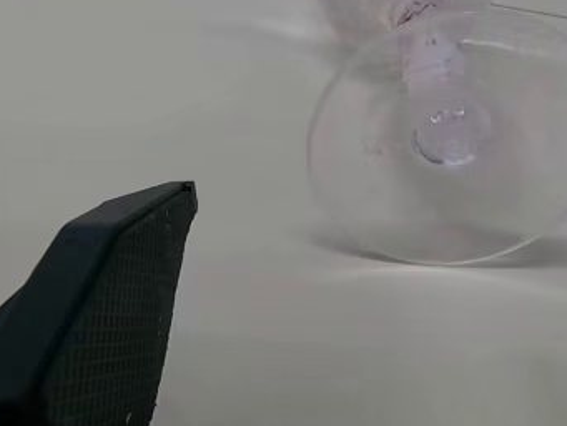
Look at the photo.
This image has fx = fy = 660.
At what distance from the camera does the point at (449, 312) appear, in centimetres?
approximately 15.8 centimetres
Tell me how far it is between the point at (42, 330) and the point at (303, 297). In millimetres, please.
approximately 98 millimetres
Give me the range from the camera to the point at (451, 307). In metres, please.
approximately 0.159 metres
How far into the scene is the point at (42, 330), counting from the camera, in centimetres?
approximately 6.5 centimetres
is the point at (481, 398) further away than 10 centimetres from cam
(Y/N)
Y
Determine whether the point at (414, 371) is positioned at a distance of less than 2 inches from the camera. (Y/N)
N
